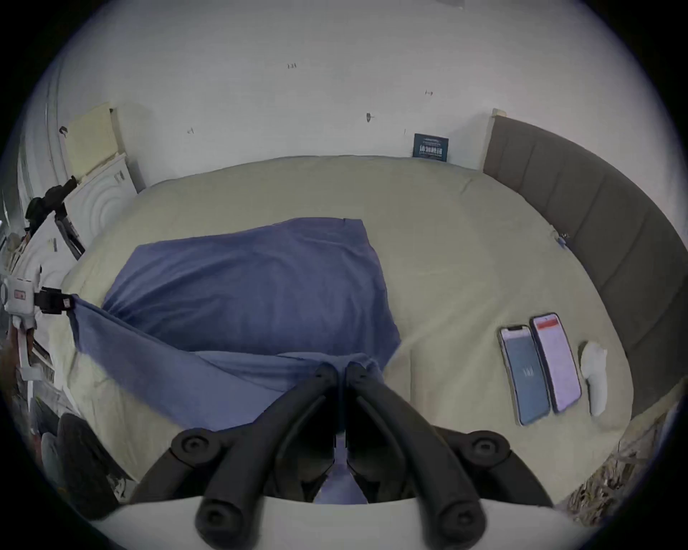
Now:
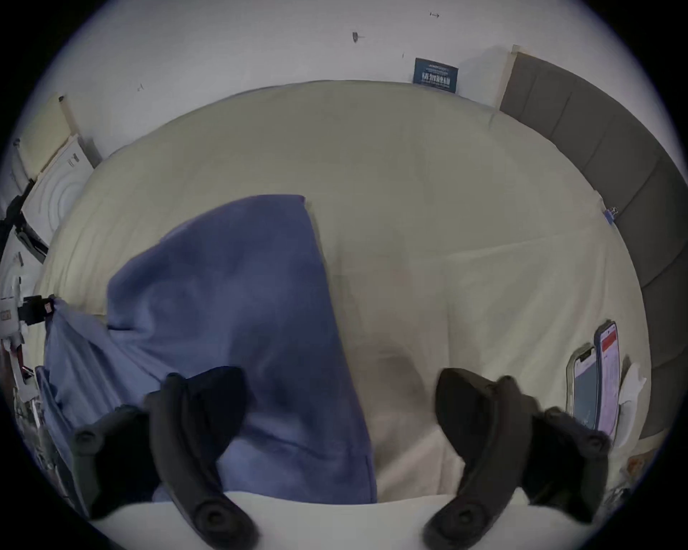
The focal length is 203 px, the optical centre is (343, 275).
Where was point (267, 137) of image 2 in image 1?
[319, 212]
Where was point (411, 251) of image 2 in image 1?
[393, 272]
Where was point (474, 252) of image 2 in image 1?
[424, 272]
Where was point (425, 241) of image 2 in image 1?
[400, 268]
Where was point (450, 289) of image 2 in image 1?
[409, 286]
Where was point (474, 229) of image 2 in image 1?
[426, 262]
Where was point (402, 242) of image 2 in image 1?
[389, 269]
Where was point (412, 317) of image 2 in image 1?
[392, 296]
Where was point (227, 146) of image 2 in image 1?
[294, 215]
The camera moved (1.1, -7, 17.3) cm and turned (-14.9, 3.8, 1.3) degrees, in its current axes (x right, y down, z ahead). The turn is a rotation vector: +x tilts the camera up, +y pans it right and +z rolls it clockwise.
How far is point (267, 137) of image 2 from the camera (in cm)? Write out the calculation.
Match in image 1: (319, 212)
Lens distortion: too large to triangulate
Estimated depth ≈ 20.5 cm
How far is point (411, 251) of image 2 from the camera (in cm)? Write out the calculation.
Match in image 1: (393, 272)
Lens distortion: small
Without the rotation = (393, 272) rotated by (14.9, -3.8, -1.3) degrees = (380, 217)
Parallax in y = 217 - 251 = -34 px
Pixels from centre = 217 - 275 = -58 px
Depth = (focal length * move down - pixels from centre * move ahead) / parallax = (203 * (-7) - (-58) * 17.3) / (-34) = (-1421 - (-1003.4)) / (-34) = -417.6 / (-34) = 12.3 cm
